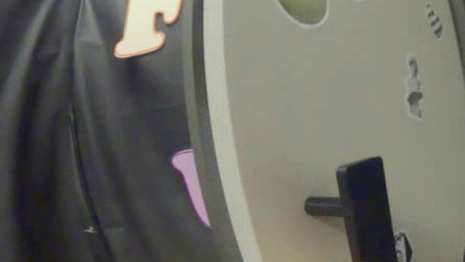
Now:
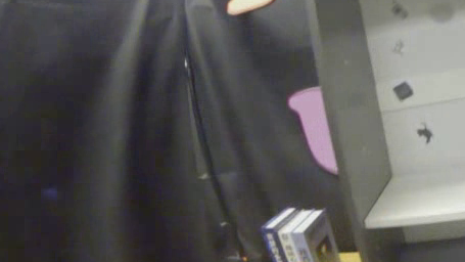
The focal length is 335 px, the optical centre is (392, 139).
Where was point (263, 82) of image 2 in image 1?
[146, 135]
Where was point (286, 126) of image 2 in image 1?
[171, 184]
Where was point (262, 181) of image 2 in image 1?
[149, 240]
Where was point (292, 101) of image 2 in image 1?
[176, 159]
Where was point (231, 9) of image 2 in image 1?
[119, 52]
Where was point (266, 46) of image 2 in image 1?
[149, 96]
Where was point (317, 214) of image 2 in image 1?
out of view
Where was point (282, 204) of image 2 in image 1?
out of view
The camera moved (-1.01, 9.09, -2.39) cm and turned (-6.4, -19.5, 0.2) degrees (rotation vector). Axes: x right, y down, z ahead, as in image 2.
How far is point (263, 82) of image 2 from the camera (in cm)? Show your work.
Same point in image 1: (146, 135)
Lens distortion: too large to triangulate
Depth by eye: about 92.6 cm
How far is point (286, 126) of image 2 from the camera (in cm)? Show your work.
Same point in image 1: (171, 184)
Lens distortion: too large to triangulate
Depth by eye: about 93.5 cm
